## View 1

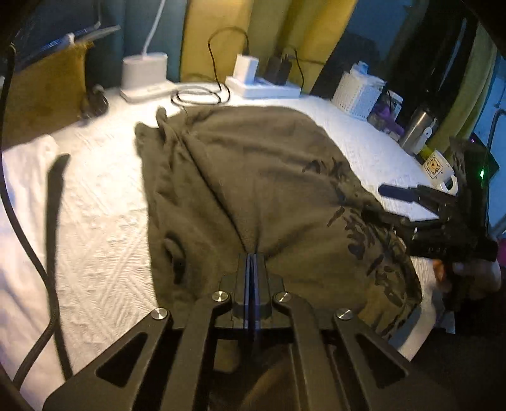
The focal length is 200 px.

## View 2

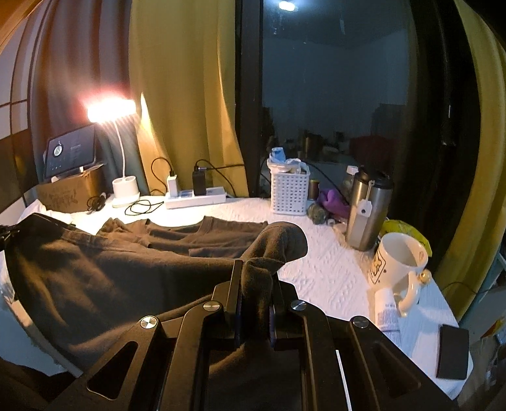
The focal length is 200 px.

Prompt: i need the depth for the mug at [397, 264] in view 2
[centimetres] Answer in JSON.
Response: {"estimate_cm": 23.8}

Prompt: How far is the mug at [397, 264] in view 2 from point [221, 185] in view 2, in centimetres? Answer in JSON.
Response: {"estimate_cm": 53.3}

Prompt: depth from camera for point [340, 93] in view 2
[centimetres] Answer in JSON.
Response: {"estimate_cm": 52.3}

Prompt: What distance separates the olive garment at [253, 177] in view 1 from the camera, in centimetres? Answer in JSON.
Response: {"estimate_cm": 17.8}

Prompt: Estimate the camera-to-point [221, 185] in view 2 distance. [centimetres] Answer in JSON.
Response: {"estimate_cm": 63.9}

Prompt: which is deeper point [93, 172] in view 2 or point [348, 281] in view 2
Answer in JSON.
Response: {"estimate": "point [93, 172] in view 2"}

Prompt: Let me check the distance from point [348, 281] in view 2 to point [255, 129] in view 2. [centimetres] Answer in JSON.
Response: {"estimate_cm": 47.0}

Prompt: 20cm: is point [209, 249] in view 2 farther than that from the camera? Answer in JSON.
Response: {"estimate": true}

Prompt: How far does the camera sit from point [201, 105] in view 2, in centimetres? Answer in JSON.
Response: {"estimate_cm": 52.0}

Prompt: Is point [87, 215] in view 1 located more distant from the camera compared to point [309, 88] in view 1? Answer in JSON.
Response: {"estimate": false}

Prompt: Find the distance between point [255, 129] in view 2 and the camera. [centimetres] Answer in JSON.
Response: {"estimate_cm": 57.1}

